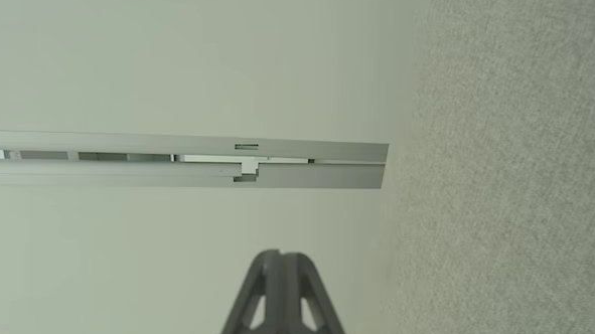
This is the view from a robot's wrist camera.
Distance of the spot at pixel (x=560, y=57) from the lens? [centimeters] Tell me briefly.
Estimated at 21.0 cm.
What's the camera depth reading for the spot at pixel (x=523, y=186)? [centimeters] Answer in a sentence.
That's 22.6 cm.
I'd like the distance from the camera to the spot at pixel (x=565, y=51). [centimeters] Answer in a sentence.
I'd say 20.6 cm.
